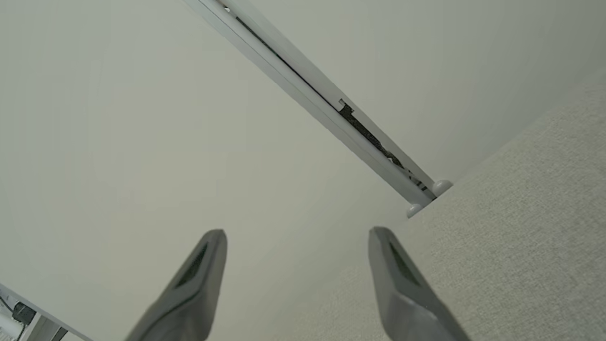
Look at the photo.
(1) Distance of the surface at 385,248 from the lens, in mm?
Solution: Close to 94 mm.
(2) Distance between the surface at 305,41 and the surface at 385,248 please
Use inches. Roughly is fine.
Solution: Looks like 24 in.
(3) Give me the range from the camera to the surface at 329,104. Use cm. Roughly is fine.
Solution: 70 cm or so.
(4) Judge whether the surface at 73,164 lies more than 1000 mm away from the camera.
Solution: No.
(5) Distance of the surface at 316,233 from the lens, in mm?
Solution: Approximately 797 mm.
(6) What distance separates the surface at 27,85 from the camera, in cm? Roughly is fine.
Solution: I'd say 74 cm.
